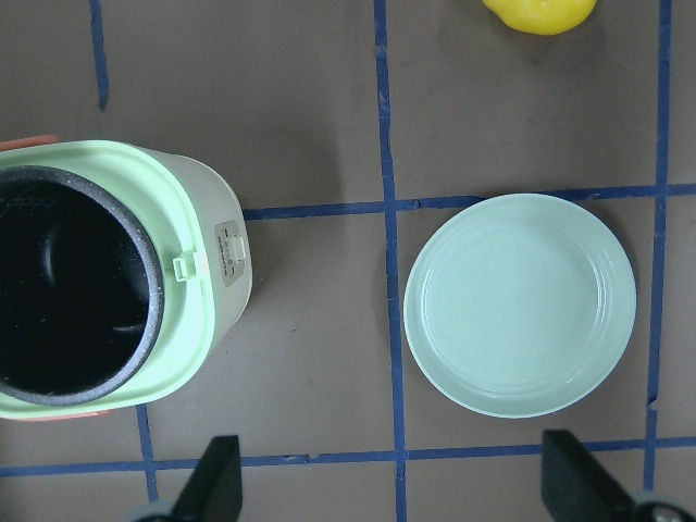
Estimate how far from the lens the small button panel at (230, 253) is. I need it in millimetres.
Roughly 360 mm.
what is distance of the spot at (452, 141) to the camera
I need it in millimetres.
Maybe 442 mm.
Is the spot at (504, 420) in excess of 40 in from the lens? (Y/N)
N
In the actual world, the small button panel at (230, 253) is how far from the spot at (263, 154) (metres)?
Around 0.124 m.
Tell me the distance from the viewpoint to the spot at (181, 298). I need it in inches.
11.8 in or so.
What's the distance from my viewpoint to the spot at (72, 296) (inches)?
The spot at (72, 296) sits about 15.8 in away.
